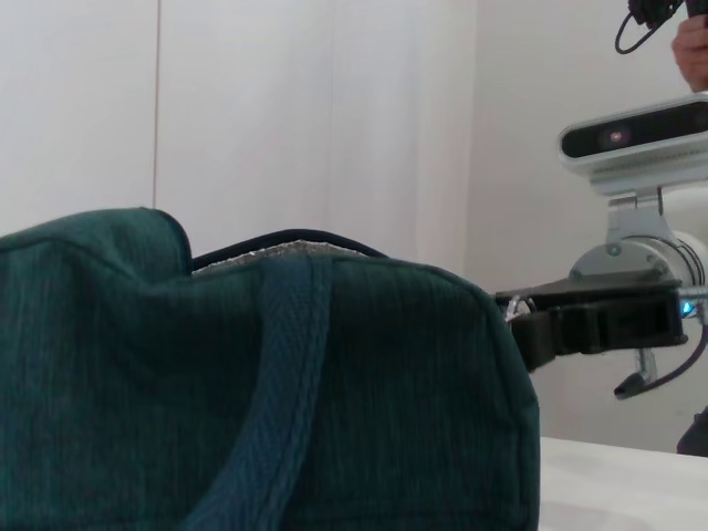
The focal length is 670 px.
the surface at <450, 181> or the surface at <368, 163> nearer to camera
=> surface at <368, 163>
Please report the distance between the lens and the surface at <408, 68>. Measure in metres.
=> 1.18
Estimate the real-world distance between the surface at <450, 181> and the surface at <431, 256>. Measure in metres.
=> 0.19
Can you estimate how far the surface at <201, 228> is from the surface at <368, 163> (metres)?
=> 0.42
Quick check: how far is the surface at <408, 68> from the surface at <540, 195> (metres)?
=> 0.49
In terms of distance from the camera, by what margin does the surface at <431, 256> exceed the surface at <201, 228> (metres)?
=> 0.65
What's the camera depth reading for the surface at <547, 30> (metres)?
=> 1.50
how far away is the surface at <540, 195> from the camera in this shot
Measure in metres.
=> 1.49
